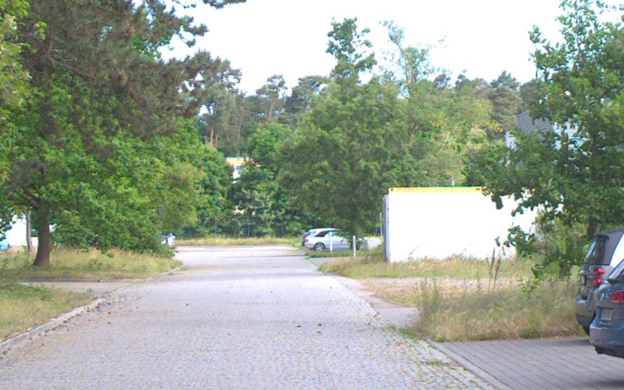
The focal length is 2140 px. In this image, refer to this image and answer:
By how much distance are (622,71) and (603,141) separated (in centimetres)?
111

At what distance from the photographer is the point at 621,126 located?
3191 centimetres

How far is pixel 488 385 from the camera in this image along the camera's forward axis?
22800 millimetres

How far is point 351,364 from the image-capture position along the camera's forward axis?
26.0 meters

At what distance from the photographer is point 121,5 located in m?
35.3

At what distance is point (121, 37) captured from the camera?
3738 cm

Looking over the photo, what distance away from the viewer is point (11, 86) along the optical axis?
33.8 meters

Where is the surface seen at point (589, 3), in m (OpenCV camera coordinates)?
(4.20, -2.88, 32.56)

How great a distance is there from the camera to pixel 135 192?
73.1 metres

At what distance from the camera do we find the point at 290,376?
76.8 feet

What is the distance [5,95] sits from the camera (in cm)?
3442

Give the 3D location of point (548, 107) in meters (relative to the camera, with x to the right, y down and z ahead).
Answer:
(3.65, -1.34, 33.13)

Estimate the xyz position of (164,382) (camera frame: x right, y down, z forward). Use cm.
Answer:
(-156, 196, 2251)
